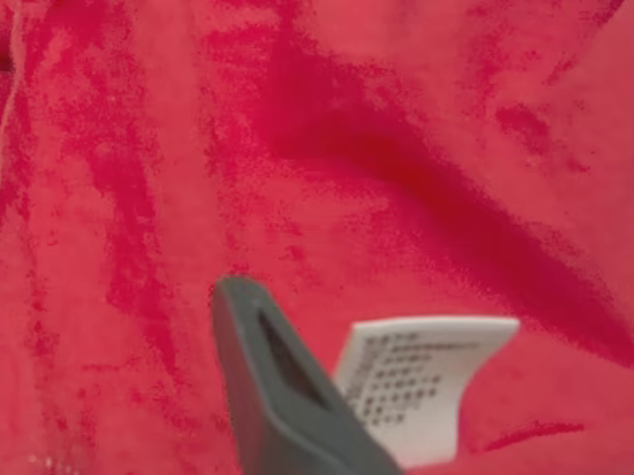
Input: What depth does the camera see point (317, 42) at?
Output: 19.6 cm
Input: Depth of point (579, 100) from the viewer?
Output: 19.1 cm
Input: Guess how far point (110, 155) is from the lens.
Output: 16.4 cm
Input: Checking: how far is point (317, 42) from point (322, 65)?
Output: 0.8 cm
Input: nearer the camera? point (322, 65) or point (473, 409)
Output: Point (473, 409)
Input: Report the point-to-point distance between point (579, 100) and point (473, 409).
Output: 7.6 cm
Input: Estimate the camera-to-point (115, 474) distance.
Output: 12.2 cm
